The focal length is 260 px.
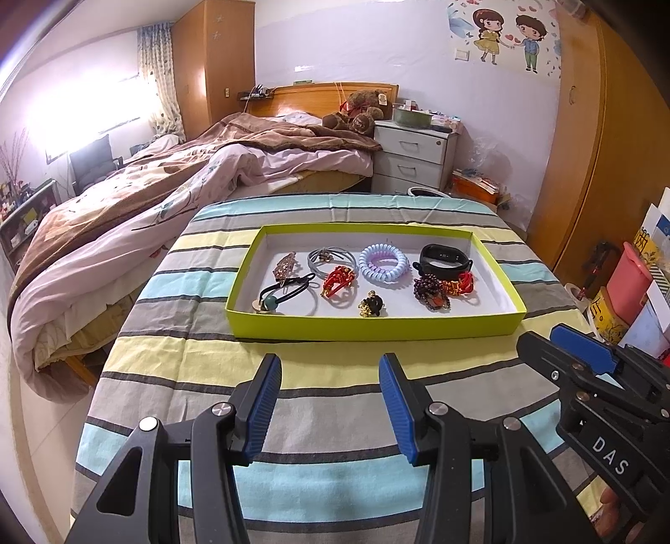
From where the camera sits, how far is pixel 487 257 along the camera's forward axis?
27.2cm

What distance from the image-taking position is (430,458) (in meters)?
0.062

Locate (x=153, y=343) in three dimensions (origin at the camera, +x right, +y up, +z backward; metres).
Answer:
(-0.171, -0.048, -0.200)

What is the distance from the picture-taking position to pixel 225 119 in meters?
1.714

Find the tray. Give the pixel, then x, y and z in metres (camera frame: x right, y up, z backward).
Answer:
(377, 330), at (0.036, -0.030, -0.204)

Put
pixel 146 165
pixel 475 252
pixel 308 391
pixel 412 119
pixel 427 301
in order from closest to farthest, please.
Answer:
pixel 308 391 → pixel 427 301 → pixel 475 252 → pixel 412 119 → pixel 146 165

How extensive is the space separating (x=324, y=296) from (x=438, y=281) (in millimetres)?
117

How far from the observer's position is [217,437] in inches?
2.41

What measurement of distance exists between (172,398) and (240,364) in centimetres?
6.7

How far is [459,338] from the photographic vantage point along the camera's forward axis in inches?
8.61

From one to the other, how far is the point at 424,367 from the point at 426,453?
0.477 feet

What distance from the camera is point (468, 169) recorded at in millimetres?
1329

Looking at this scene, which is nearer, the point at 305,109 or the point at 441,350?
the point at 441,350

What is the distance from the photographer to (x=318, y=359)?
0.205 meters

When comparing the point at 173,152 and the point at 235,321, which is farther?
the point at 173,152

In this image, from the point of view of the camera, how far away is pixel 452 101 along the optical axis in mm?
1153

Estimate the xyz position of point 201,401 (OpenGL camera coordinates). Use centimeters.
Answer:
(-10.2, -8.5, -17.0)

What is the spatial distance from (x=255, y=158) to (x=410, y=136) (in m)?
0.789
